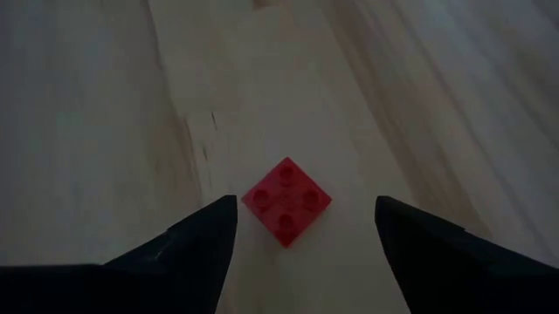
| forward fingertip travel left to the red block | 2.4cm |
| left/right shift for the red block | 0.9cm to the left |
